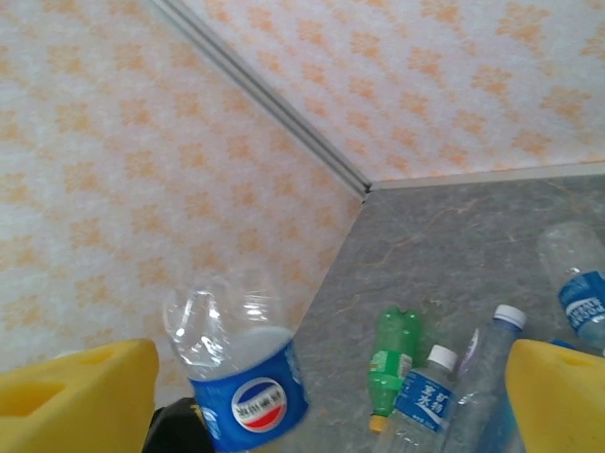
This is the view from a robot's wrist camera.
1. Which side would I find the held bottle at (241, 375) on relative to my fingers, left or right?
Should be left.
2. What advance is still needed to bring the fingertips level with the held bottle at (241, 375), in centimetres?
7.4 cm along the approach axis.
3. What vertical offset, in the gripper frame, lies between the held bottle at (241, 375) and the gripper's approach axis, in centimetres?
Move 9.0 cm down.
